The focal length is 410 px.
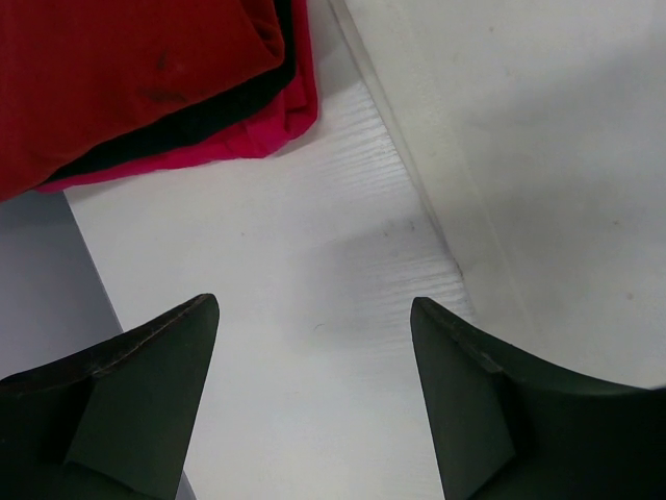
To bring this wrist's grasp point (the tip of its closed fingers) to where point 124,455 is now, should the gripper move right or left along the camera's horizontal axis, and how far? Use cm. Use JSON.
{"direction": "left", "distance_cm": 3.7}

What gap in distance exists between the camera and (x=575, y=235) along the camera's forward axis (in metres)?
0.162

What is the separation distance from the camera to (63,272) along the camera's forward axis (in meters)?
0.330

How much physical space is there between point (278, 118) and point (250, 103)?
0.016m

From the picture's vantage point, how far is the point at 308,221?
0.699ft

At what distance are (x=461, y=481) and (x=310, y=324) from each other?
14.2 centimetres

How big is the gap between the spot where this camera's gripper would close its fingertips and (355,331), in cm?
7.7

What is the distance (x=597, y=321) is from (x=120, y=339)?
17.7cm

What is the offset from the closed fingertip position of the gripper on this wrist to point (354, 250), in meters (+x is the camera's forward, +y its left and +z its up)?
(0.057, -0.018, 0.020)

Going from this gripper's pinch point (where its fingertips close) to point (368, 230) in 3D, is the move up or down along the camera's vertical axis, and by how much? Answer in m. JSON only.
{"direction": "up", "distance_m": 0.030}

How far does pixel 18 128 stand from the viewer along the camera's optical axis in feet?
0.531

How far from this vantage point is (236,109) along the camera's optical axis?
0.163 metres

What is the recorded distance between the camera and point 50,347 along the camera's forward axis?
313 mm

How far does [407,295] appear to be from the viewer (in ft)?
0.659

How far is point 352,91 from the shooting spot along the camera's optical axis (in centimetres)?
18.4

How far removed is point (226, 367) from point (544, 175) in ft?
0.717

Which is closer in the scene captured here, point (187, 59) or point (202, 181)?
point (187, 59)

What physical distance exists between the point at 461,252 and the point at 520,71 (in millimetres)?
76

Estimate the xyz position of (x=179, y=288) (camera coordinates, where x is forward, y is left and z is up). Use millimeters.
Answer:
(270, 99, -21)

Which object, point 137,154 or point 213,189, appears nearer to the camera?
point 137,154

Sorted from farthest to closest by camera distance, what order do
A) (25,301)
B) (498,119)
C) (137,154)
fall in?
(25,301) > (137,154) > (498,119)

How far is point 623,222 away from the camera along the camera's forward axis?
15.3 centimetres

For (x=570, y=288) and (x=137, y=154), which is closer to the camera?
(x=570, y=288)

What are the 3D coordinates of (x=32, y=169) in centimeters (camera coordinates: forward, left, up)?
(18.1, 13.4, 3.9)

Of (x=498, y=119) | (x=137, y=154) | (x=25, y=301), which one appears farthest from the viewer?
(x=25, y=301)

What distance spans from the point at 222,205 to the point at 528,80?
0.164 metres

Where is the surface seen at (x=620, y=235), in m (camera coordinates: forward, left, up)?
(0.155, -0.112, 0.008)
